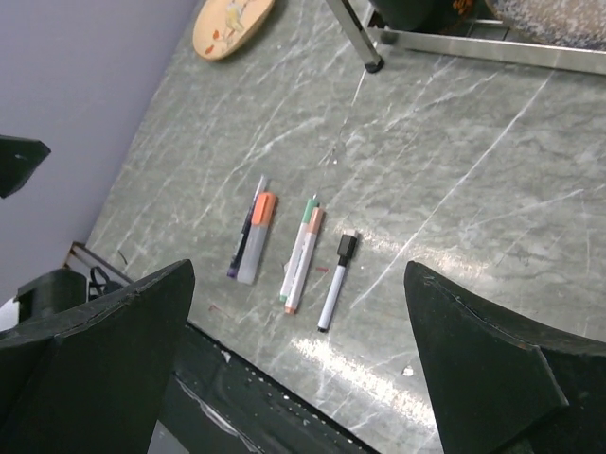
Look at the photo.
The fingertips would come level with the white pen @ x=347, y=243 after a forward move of 6.0 in.
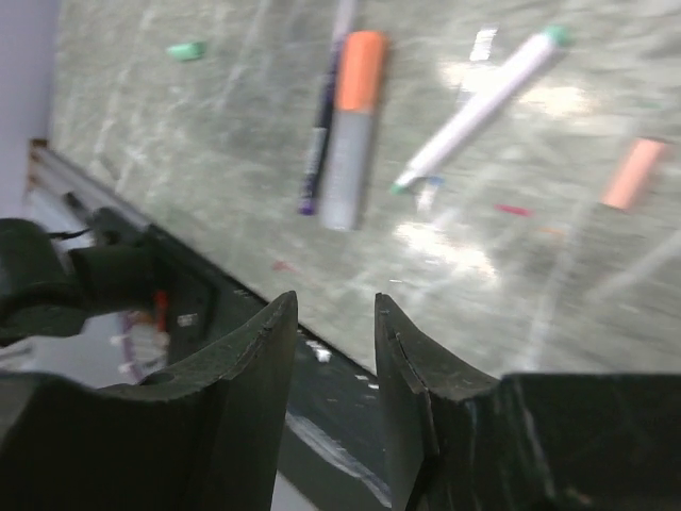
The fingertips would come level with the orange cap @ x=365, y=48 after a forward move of 6.3 in.
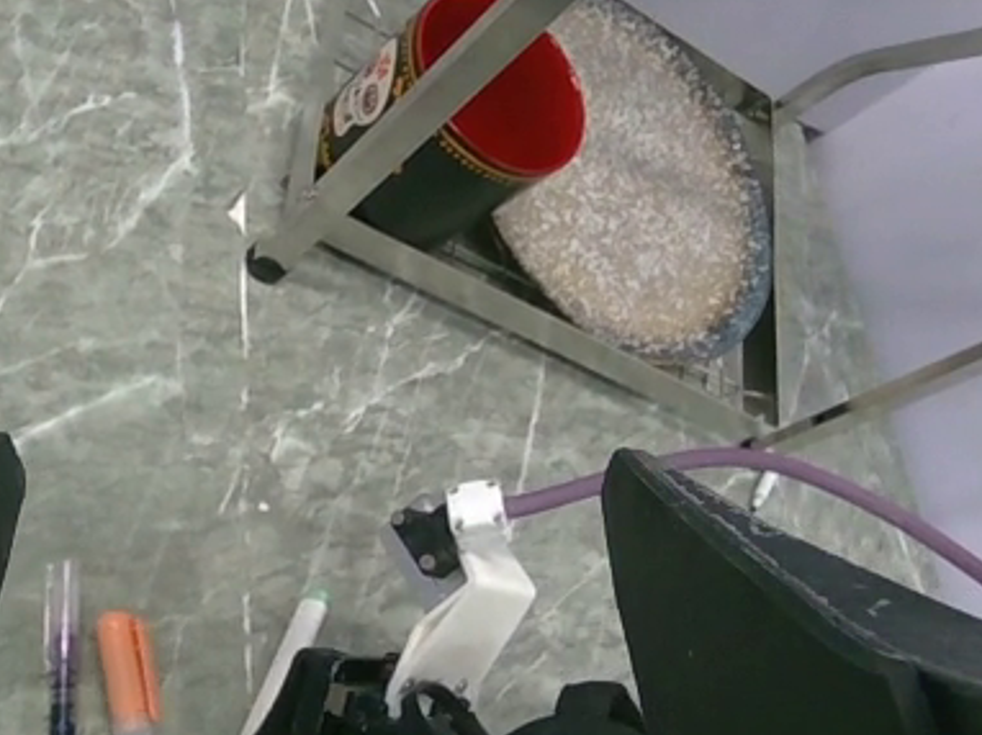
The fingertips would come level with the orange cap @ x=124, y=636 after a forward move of 3.3 in.
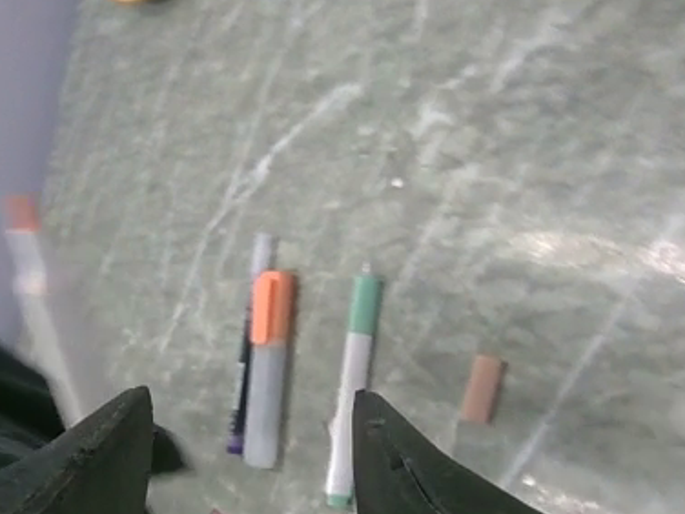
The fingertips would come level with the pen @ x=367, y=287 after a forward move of 6.9 in.
